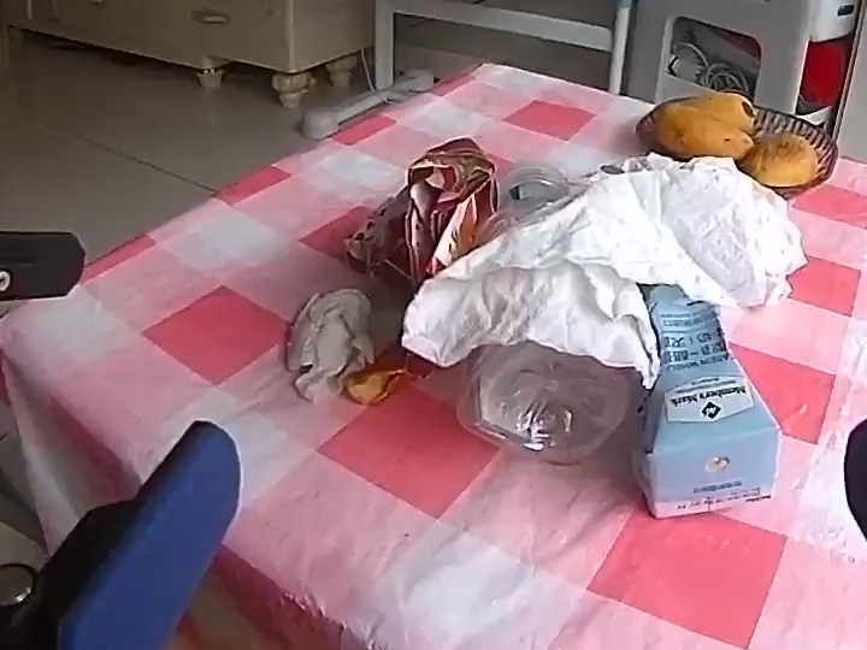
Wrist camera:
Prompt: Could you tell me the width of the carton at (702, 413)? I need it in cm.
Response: Approximately 4.1 centimeters.

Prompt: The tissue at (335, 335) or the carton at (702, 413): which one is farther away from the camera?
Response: That's the tissue.

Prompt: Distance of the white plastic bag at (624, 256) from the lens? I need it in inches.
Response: It's about 10.7 inches away.

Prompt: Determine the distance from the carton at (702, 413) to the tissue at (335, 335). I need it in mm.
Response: My estimate is 168 millimeters.

